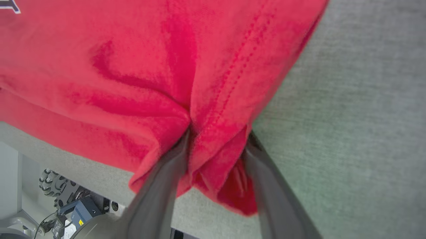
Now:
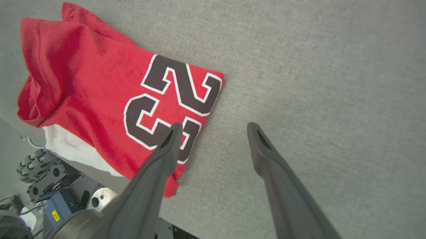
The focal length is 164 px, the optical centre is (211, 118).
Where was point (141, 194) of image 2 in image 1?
on the gripper
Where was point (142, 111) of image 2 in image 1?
moved
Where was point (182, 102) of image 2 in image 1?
moved
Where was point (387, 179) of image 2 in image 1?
out of view
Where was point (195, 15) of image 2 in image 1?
out of view
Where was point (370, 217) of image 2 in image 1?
out of view
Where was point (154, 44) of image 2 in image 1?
out of view
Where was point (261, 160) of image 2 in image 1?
on the gripper
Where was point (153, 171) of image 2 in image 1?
on the gripper
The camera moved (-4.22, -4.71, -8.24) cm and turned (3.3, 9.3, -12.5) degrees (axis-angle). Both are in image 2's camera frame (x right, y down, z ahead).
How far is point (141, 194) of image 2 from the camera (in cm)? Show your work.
Same point in image 1: it moves with the camera, so can't triangulate
Depth by eye ≈ 6.5 cm
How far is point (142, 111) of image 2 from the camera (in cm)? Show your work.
Same point in image 1: it moved, so can't triangulate
Depth by eye ≈ 16.2 cm
